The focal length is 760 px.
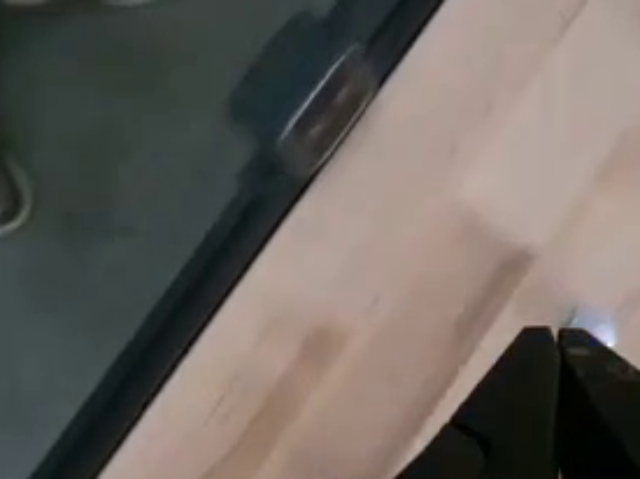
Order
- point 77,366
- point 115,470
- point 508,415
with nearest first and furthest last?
point 508,415, point 115,470, point 77,366

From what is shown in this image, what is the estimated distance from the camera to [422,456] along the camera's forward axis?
0.225 feet

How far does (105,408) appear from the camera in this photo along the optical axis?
0.323m

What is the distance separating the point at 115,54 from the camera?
1282 millimetres

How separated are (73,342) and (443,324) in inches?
40.17

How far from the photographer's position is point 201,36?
4.132ft

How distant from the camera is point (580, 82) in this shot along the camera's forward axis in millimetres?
304

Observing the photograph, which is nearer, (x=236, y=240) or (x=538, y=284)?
(x=538, y=284)

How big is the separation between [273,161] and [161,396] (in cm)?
10.9

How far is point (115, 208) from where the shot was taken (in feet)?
4.088

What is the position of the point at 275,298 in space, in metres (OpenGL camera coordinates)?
(-0.016, -0.024, -0.316)

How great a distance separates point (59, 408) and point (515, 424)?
123.5 cm

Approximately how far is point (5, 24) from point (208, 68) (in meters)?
0.333

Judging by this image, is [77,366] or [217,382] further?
[77,366]

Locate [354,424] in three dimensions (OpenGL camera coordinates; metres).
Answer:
(0.015, -0.073, -0.302)

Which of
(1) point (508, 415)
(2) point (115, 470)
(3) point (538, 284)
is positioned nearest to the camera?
(1) point (508, 415)

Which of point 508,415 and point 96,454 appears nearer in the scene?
point 508,415

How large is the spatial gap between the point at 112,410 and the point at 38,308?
98.4 cm

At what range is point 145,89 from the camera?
1265 millimetres

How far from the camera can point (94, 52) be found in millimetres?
1289

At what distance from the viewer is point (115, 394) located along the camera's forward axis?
0.324 metres

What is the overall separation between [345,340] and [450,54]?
12.7 cm

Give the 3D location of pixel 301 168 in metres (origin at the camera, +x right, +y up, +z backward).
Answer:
(-0.005, 0.027, -0.294)
